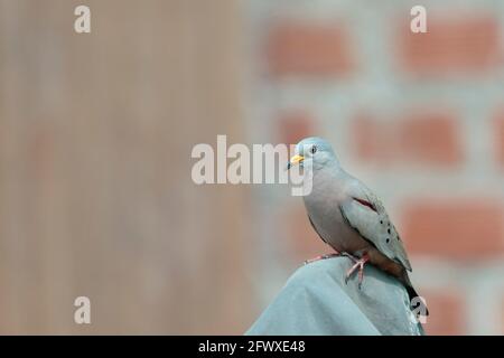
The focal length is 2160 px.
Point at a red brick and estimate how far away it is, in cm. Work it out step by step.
Position in the image: (409, 139)
Edge pixels: (354, 138), (459, 140)
Span in the image = sqrt((459 - 354)**2 + (140 - 138)**2) = 105 px
Actual span ~ 22.5 cm
Depth = focal length * actual span / span in the image = 2160 * 22.5 / 105 = 462.9 cm
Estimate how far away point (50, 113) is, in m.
4.885
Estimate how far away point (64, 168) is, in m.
4.892
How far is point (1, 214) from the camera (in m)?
4.879
